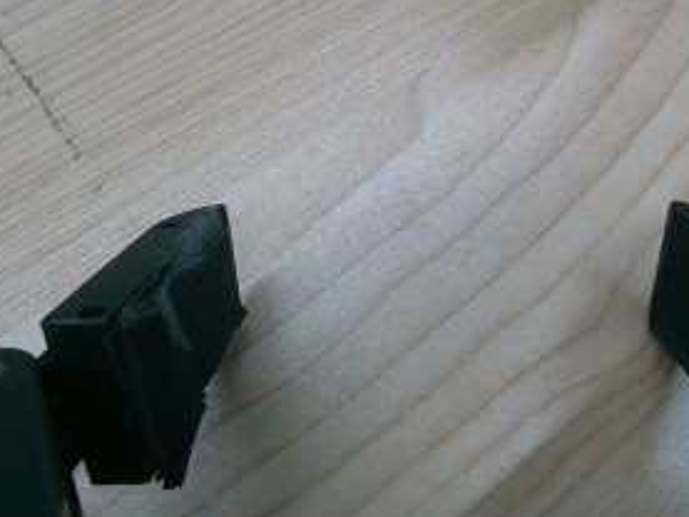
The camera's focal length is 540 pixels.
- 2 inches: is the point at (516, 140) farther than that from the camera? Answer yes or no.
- yes
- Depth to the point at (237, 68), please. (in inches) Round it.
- around 5 inches
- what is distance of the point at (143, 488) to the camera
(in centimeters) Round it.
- around 10 centimeters
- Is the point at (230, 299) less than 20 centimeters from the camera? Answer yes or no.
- yes
